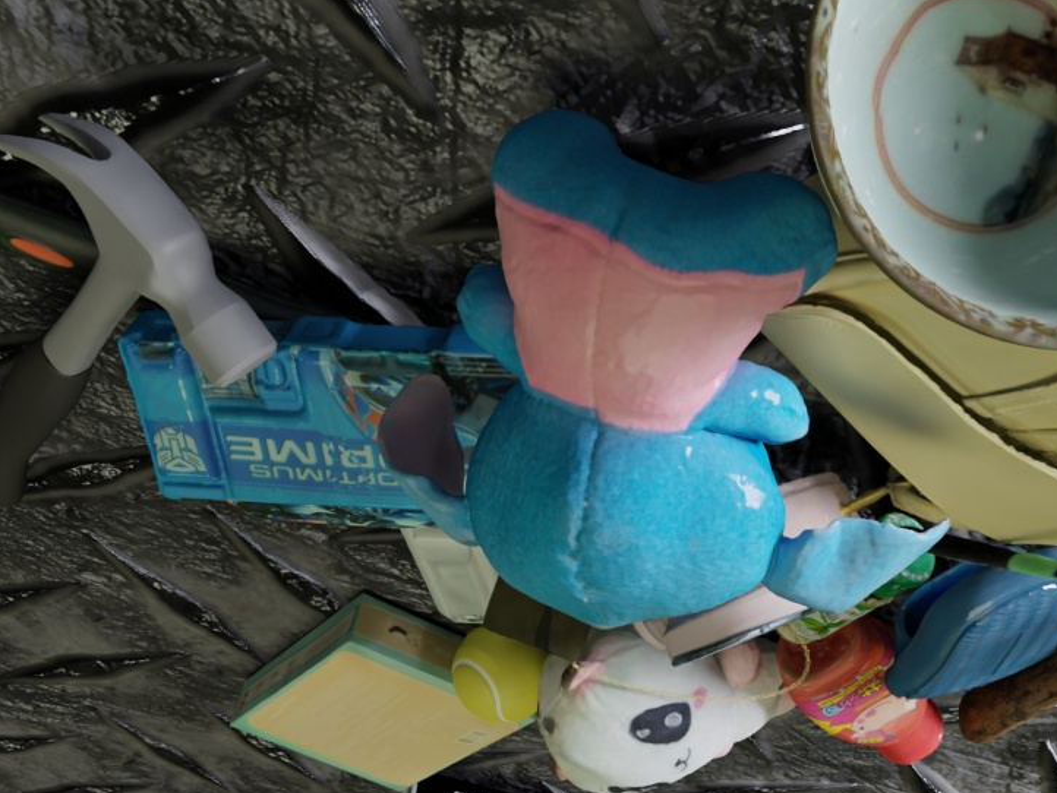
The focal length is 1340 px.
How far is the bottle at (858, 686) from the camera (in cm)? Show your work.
Endpoints: (830, 633), (908, 764)
True span ≈ 9.4 cm
Span in pixels = sqrt((908 - 830)^2 + (764 - 633)^2) = 152 px
Depth = focal length * true span / span in pixels = 1340 * 9.4 / 152 = 82.9 cm
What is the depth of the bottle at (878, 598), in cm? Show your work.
Endpoints: (916, 519), (799, 643)
True span ≈ 9.4 cm
Span in pixels = sqrt((916 - 799)^2 + (643 - 519)^2) = 170 px
Depth = focal length * true span / span in pixels = 1340 * 9.4 / 170 = 74.1 cm
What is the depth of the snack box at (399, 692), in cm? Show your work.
Endpoints: (234, 725), (528, 721)
True span ≈ 20.4 cm
Span in pixels = sqrt((528 - 234)^2 + (725 - 721)^2) = 294 px
Depth = focal length * true span / span in pixels = 1340 * 20.4 / 294 = 93.0 cm
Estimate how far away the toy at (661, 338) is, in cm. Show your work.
Endpoints: (441, 527), (945, 527)
True span ≈ 18.7 cm
Span in pixels = 945 - 441 = 504 px
Depth = focal length * true span / span in pixels = 1340 * 18.7 / 504 = 49.7 cm
